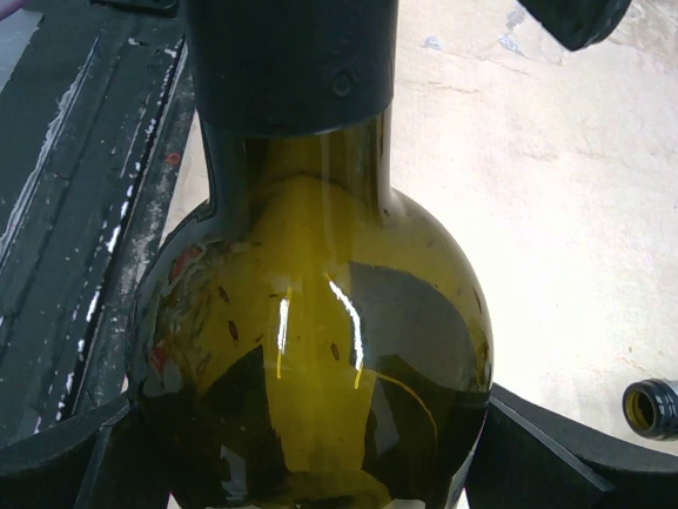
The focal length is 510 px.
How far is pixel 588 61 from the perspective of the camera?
447mm

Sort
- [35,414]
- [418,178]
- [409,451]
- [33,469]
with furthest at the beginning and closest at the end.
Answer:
[418,178] → [35,414] → [409,451] → [33,469]

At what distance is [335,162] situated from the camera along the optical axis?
0.254 feet

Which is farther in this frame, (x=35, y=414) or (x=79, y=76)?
(x=79, y=76)

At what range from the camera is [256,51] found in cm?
6.8

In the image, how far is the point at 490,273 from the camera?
1.104 ft

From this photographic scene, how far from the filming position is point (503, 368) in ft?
1.01

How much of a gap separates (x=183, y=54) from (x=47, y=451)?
1.248 ft

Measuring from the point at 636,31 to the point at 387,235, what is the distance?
0.51 meters

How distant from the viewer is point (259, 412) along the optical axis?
0.08 m

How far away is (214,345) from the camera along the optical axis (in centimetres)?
8.4

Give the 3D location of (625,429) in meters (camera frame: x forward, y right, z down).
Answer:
(0.298, 0.166, 0.102)

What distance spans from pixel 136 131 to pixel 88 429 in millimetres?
308

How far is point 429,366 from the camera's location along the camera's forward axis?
88 millimetres

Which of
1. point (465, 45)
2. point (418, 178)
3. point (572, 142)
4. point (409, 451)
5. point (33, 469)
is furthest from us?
point (465, 45)

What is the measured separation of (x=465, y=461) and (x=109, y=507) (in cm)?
6.7

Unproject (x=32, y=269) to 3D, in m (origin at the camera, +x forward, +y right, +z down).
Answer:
(0.298, -0.183, 0.009)

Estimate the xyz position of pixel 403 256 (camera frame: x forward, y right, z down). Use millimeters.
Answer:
(88, 11, 0)

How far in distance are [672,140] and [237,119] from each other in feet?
1.47

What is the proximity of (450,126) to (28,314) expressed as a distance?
0.31 metres

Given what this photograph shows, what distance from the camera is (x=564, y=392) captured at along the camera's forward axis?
0.998 feet

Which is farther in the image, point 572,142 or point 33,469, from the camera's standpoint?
point 572,142

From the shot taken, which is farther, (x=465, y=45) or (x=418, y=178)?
(x=465, y=45)
